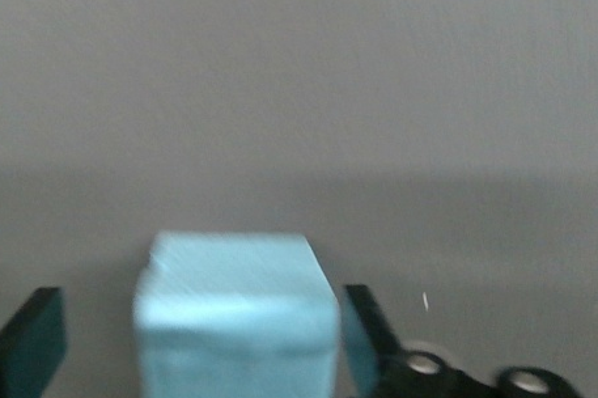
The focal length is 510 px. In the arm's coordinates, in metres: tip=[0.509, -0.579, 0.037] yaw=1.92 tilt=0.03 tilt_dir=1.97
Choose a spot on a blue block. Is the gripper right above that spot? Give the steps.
Blue block: at (230, 335)
Spot straight below the gripper: (205, 321)
Offset right in the picture ≈ 0.008 m
Offset up in the picture ≈ -0.003 m
Picture right, in the arm's axes = (cos(yaw), sin(yaw)) = (cos(1.92), sin(1.92)) = (-0.342, 0.940)
Picture up, in the arm's axes = (-sin(yaw), cos(yaw)) = (-0.940, -0.342)
Move = offset right × picture right + offset up × picture up = 0.008 × (-0.342, 0.940) + (-0.003) × (-0.940, -0.342) = (0.000, 0.009) m
Target = tip + move = (0.509, -0.579) + (0.000, 0.009) = (0.509, -0.570) m
Length of the move = √(0.000² + 0.009²) = 0.009 m
Lined up (within 0.02 m)? 0.009 < 0.02, so yes
